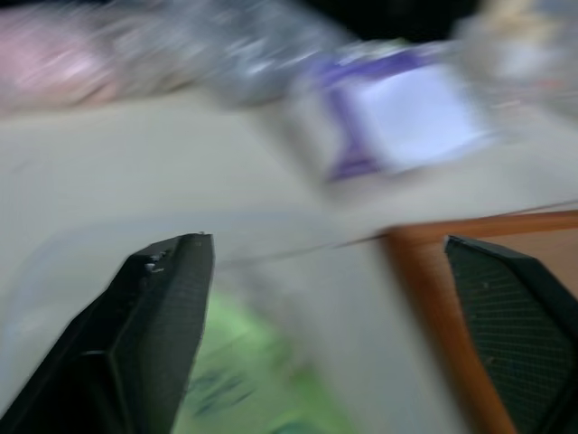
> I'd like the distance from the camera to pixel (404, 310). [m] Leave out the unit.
0.221
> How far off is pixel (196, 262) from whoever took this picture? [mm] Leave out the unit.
88
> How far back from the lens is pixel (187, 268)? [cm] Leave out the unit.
7.9
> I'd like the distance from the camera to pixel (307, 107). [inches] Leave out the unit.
12.9
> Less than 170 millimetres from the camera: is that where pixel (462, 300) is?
Yes
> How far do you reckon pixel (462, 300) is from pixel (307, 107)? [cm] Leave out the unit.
26.6
